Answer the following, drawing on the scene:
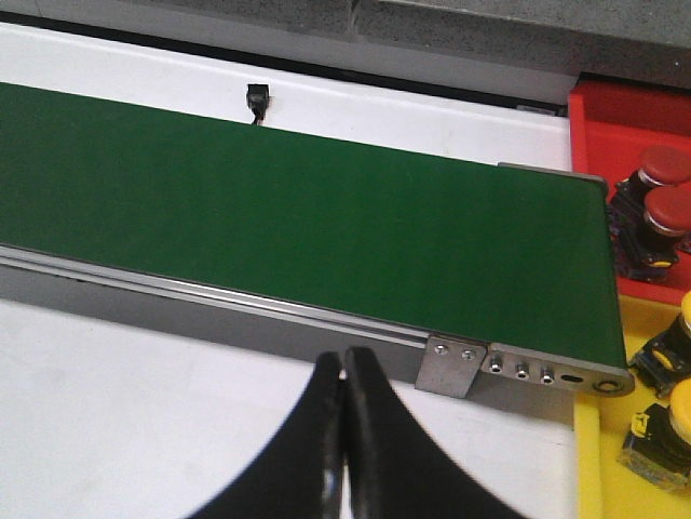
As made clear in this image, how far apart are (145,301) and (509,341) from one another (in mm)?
225

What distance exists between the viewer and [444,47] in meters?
0.505

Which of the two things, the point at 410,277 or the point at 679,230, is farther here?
the point at 679,230

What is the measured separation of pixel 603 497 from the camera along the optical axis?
1.028ft

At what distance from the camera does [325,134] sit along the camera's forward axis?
515 mm

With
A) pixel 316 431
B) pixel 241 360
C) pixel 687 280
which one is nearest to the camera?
pixel 316 431

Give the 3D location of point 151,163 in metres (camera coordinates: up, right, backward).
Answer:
(0.059, -0.135, -0.379)

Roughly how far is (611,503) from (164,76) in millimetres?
540

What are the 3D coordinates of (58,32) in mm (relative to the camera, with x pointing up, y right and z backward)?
(243, -322, -610)

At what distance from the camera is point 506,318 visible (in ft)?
1.017

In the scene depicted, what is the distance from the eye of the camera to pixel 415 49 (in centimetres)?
52.1

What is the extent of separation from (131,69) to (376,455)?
1.934 feet

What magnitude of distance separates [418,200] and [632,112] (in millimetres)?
287

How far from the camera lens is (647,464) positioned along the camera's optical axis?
307 mm

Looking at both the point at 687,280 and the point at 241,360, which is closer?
the point at 241,360

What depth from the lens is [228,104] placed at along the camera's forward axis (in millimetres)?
540

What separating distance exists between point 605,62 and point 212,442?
0.449 metres

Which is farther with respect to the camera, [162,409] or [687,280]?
[687,280]

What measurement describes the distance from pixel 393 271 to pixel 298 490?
0.266m

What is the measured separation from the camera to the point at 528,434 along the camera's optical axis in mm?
339

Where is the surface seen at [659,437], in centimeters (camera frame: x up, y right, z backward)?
(-10.4, 17.4, -29.5)

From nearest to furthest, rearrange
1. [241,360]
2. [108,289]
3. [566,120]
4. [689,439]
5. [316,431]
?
[316,431] → [689,439] → [108,289] → [241,360] → [566,120]

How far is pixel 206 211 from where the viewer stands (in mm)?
353
